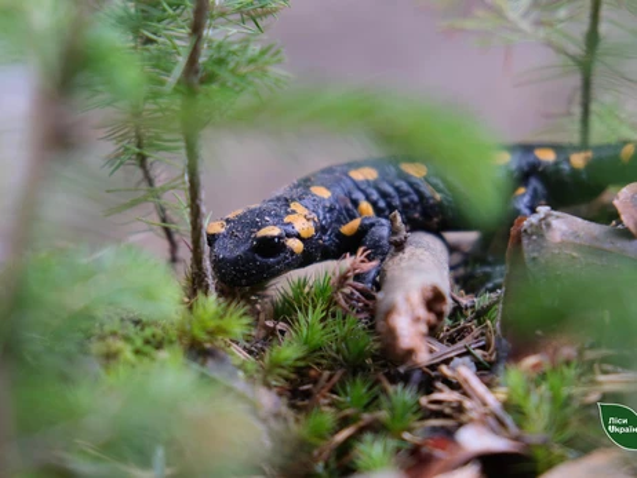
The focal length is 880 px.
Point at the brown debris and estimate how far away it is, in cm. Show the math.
Location: (412, 295)
Opposite edges: (403, 362), (421, 233)
Span in the image = sqrt((421 - 403)**2 + (362 - 233)**2) = 130 px
Actual span ~ 2.7 cm
Depth = focal length * actual span / span in the image = 880 * 2.7 / 130 = 18.3 cm
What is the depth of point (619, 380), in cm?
17.6
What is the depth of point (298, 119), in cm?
14.2
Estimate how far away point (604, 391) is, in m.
0.174
